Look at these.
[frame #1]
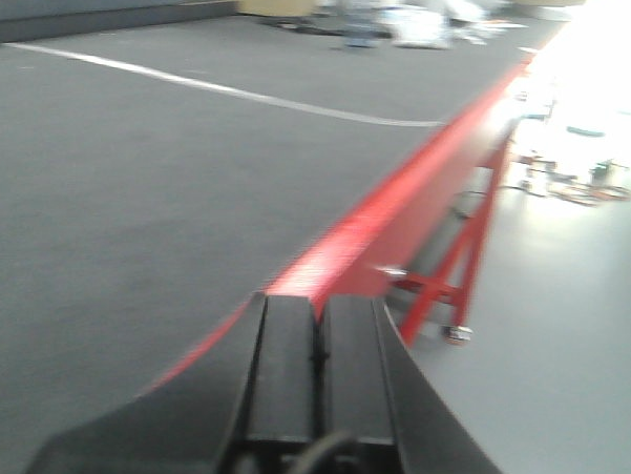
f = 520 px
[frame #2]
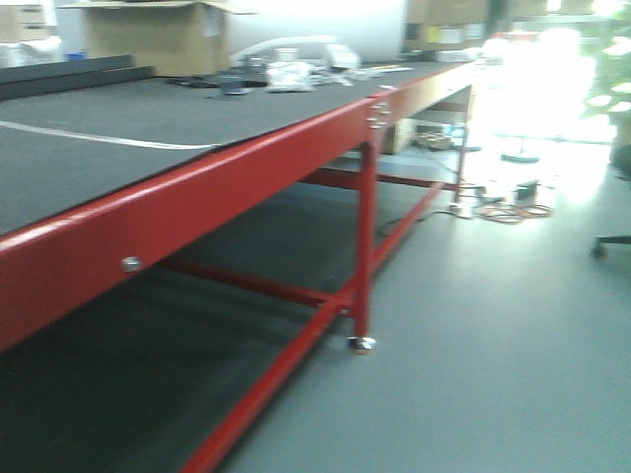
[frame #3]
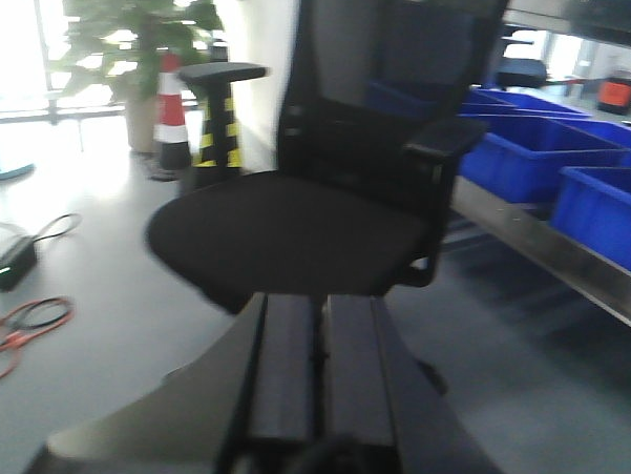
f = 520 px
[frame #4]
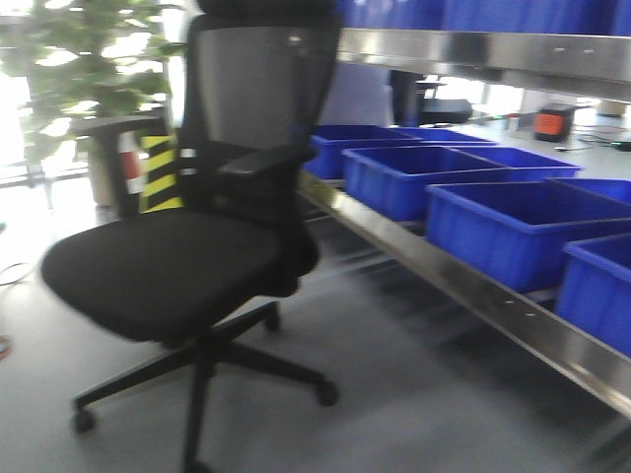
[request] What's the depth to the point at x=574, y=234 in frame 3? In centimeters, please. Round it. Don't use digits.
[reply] one hundred eight centimetres
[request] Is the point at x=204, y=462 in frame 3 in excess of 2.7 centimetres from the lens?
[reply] yes
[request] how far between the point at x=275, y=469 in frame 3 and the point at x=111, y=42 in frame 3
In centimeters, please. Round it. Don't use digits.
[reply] two hundred twenty-eight centimetres
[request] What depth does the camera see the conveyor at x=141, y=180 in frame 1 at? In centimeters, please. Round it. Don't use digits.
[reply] forty-nine centimetres
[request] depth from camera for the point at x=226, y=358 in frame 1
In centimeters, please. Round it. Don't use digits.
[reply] nine centimetres
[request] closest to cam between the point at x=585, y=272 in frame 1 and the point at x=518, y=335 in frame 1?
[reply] the point at x=518, y=335 in frame 1
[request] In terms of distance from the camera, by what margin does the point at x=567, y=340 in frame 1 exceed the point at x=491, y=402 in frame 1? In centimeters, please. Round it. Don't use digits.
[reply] twenty-three centimetres
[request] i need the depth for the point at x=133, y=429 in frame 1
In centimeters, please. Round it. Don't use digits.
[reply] seven centimetres
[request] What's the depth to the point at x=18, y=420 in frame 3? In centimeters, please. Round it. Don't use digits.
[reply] one hundred eleven centimetres
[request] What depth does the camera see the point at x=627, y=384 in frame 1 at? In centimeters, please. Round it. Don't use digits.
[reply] one hundred thirty-seven centimetres
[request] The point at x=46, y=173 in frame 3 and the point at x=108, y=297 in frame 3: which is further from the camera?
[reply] the point at x=46, y=173 in frame 3
